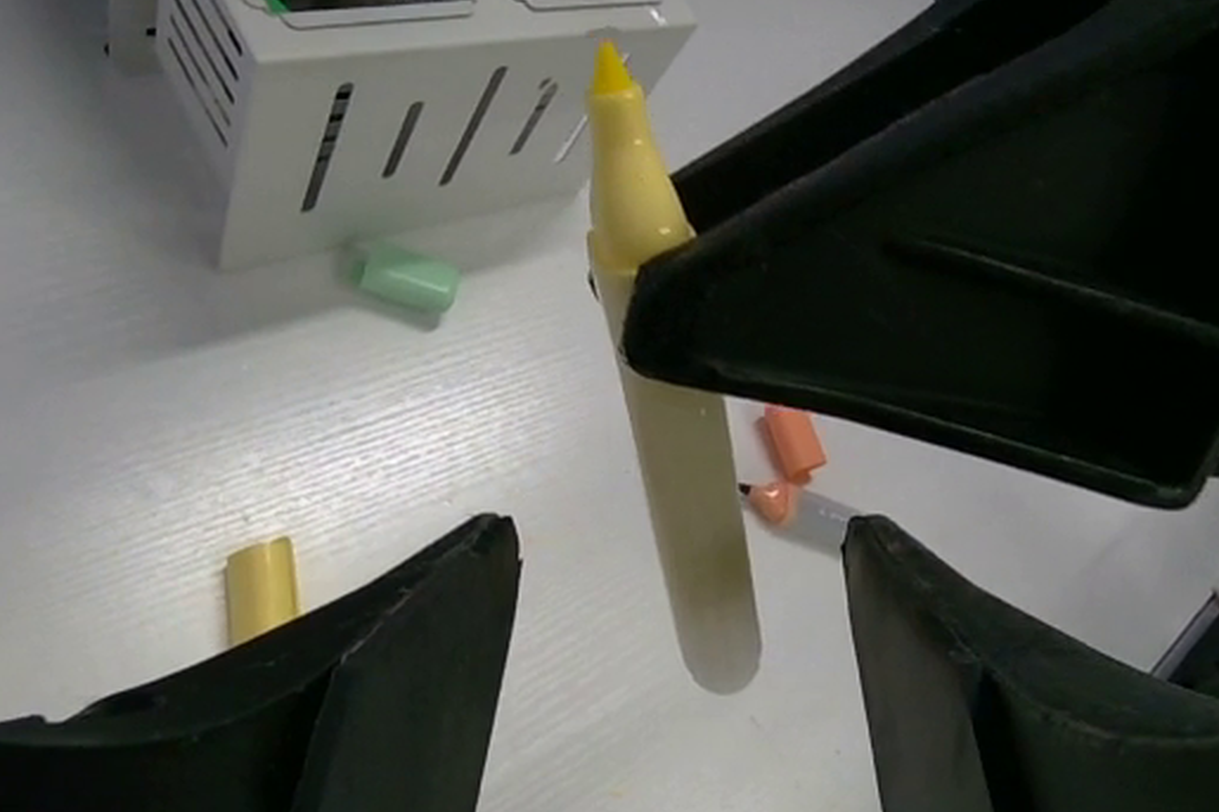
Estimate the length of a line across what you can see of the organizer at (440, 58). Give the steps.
Actual size ≈ 23.4 cm
Edges: (117, 58), (673, 58)
Size in pixels = 673 − 117 = 556 px
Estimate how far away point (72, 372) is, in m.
0.335
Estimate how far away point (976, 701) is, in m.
0.075
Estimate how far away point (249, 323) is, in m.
0.376
